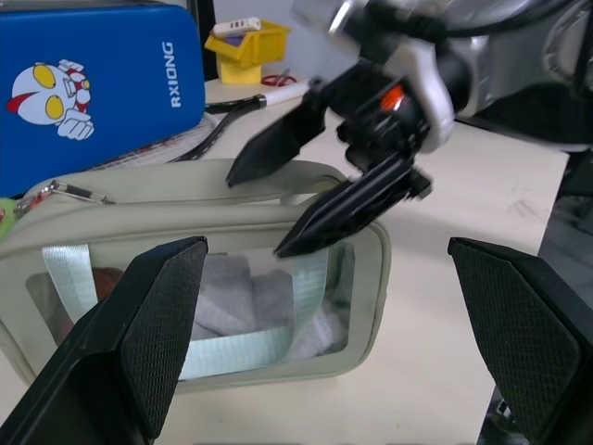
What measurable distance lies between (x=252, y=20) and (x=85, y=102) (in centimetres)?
50.1

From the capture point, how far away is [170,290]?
0.077 meters

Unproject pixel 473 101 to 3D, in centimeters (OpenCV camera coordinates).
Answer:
(10.3, -7.2, 21.2)

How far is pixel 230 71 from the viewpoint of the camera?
2.886ft

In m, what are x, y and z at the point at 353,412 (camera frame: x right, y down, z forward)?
(0.044, 0.147, 0.284)

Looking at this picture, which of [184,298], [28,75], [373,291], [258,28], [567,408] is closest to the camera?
[567,408]

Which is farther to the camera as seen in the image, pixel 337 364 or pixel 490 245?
pixel 337 364

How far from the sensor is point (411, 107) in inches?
7.35

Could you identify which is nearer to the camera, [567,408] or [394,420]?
[567,408]

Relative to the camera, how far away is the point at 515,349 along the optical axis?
0.072 metres

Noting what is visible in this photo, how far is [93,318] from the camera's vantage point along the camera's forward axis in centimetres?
6.3

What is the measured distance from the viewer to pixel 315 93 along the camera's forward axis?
21.0 centimetres

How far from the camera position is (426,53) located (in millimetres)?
178

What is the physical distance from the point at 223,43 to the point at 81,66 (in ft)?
1.531

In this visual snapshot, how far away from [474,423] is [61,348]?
317mm

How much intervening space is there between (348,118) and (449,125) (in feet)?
0.177

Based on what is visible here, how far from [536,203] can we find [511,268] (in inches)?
22.79

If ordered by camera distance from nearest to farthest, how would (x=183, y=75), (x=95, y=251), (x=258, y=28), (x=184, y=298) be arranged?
(x=184, y=298) → (x=95, y=251) → (x=183, y=75) → (x=258, y=28)

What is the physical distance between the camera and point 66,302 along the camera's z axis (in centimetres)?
20.9

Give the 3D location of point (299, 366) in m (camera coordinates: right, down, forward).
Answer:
(0.002, 0.115, 0.292)

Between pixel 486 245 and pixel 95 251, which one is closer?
pixel 486 245

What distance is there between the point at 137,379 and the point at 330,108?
0.175m

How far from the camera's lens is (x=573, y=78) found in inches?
8.16
